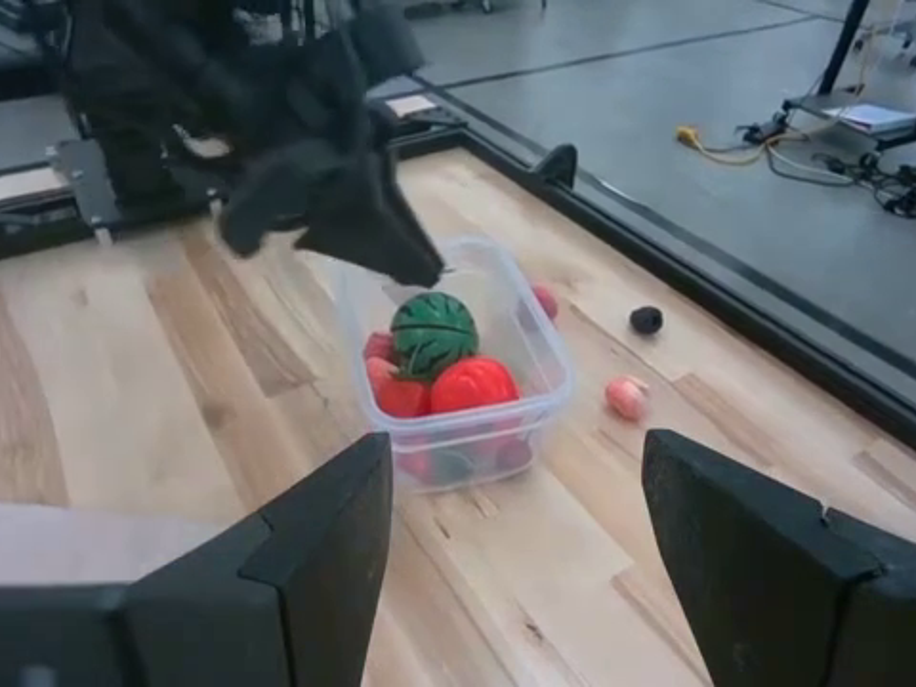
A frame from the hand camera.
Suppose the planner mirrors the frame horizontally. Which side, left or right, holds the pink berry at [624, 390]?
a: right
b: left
b
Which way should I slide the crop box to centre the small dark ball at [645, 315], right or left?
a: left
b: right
b
